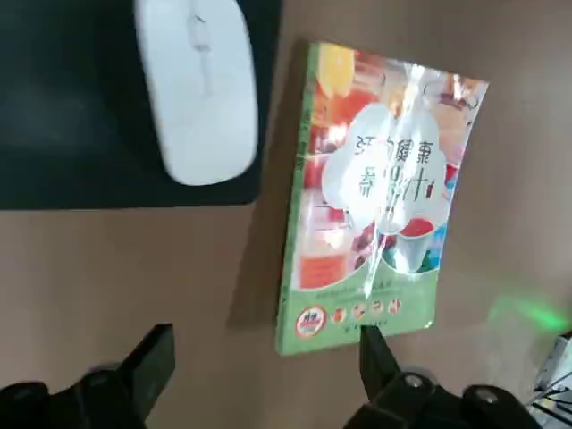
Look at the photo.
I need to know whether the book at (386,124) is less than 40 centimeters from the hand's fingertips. yes
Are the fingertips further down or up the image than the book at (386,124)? down
